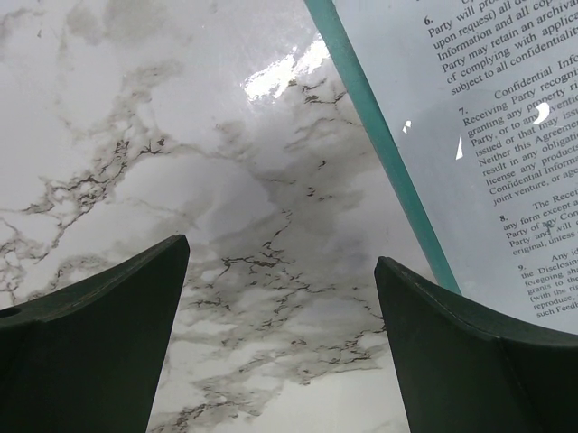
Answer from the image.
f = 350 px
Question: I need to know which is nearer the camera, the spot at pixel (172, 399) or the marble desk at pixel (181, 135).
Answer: Going with the marble desk at pixel (181, 135).

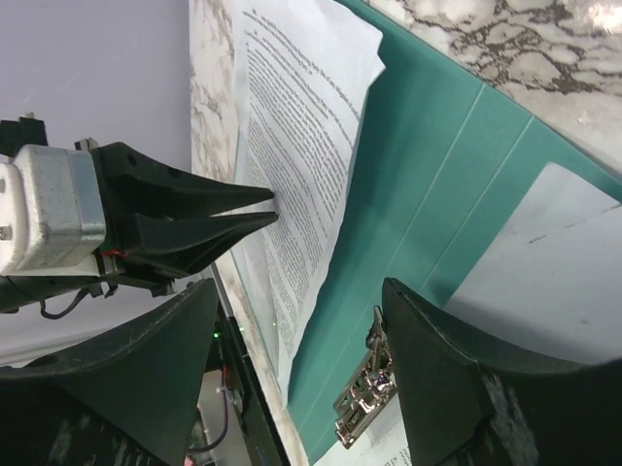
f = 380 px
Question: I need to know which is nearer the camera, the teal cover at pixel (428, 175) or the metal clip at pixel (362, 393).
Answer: Going with the teal cover.

